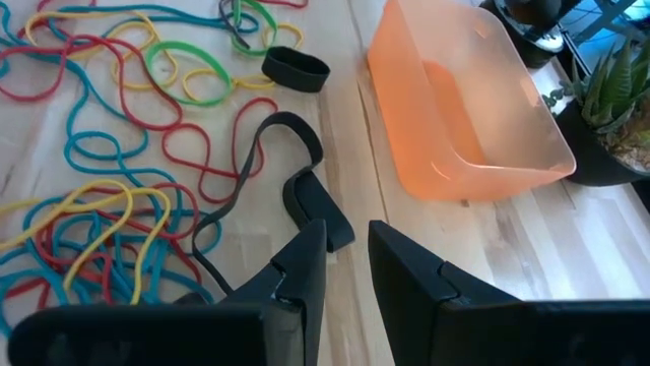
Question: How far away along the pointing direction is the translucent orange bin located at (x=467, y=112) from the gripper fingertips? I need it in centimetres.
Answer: 25.4 cm ahead.

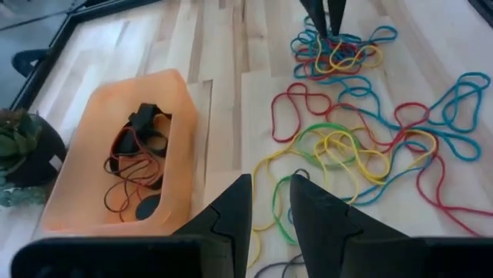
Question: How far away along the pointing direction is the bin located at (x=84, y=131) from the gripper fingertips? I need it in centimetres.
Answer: 18.3 cm ahead.

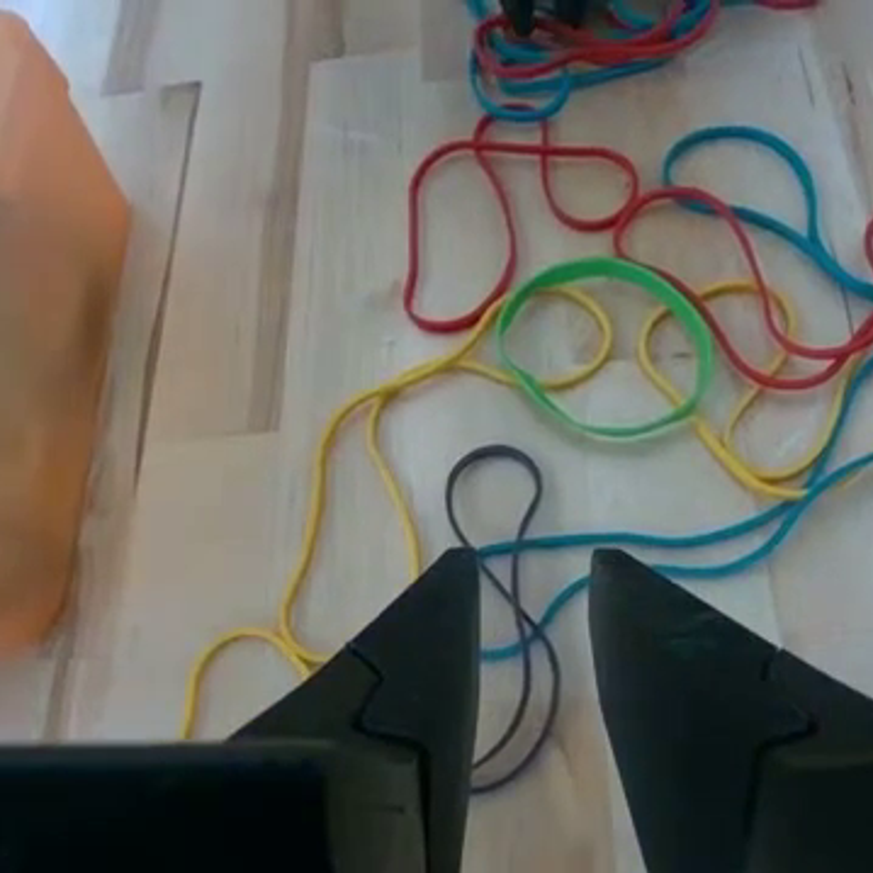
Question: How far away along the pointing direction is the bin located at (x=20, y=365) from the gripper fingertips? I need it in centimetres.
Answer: 10.8 cm ahead.

